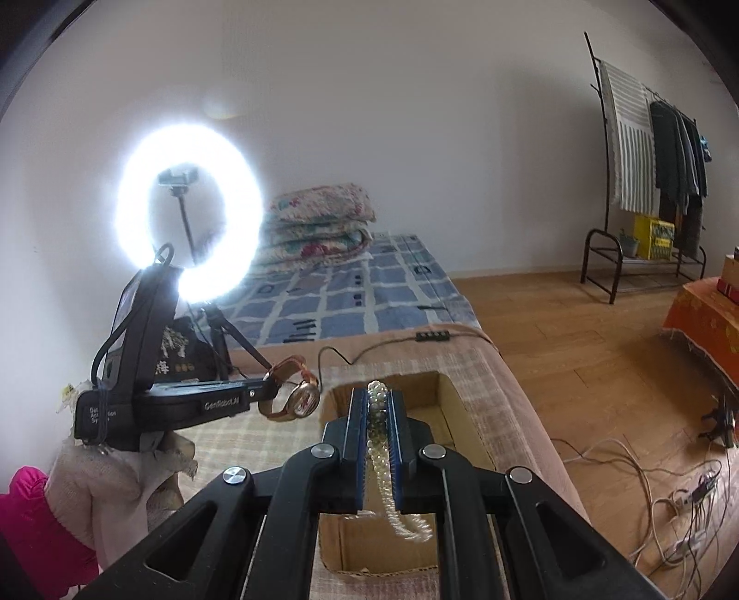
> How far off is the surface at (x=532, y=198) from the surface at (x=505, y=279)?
around 0.56 meters
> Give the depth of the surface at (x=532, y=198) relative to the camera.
around 1.45 meters
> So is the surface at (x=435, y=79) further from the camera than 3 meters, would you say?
no
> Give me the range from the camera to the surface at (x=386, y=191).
around 1.48 meters
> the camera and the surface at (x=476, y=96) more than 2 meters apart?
no
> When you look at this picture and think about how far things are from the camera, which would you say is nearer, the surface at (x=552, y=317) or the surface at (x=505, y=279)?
the surface at (x=552, y=317)
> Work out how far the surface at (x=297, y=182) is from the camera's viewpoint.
around 1.43 meters
